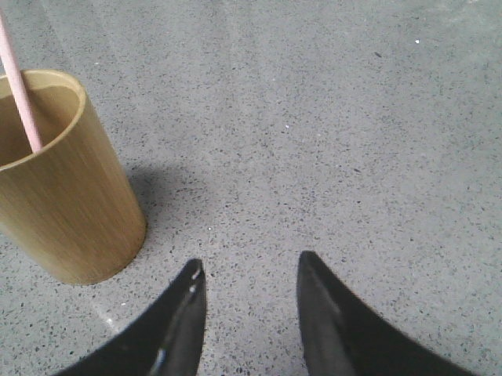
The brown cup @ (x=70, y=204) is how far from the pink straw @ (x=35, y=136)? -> 5.4 cm.
